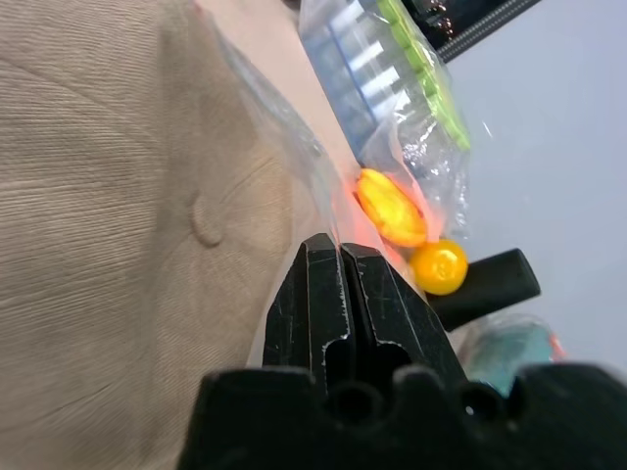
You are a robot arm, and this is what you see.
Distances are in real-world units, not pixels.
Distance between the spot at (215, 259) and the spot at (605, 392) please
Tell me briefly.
It's about 144 mm.

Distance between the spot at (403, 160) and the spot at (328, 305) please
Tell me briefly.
It's about 394 mm.

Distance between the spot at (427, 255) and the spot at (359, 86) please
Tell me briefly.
It's about 222 mm.

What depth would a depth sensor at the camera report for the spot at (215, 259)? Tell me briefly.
The depth is 169 mm.

